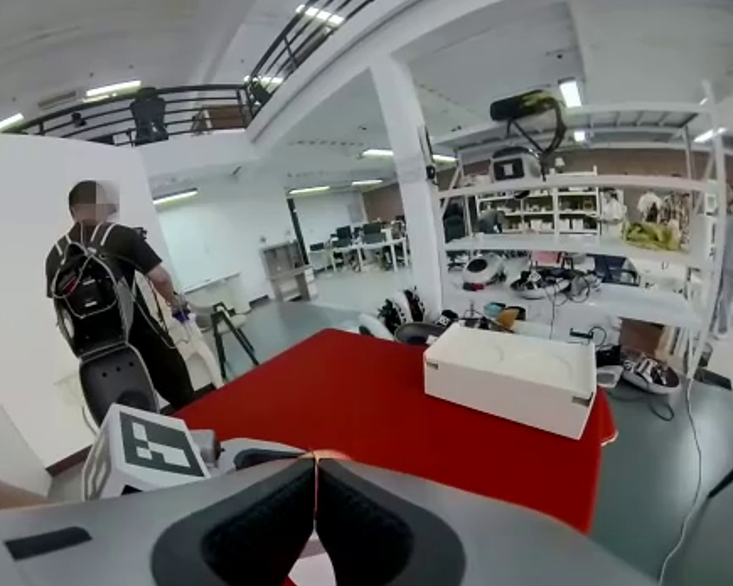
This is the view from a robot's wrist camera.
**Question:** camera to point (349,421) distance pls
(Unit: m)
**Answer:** 0.383 m

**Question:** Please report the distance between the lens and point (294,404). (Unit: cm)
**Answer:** 44.3 cm

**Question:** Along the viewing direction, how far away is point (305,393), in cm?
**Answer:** 47.5 cm

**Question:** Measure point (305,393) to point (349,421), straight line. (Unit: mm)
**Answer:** 134 mm

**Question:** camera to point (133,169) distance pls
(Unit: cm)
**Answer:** 134.9 cm

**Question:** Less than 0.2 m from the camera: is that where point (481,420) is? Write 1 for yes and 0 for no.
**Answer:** 0

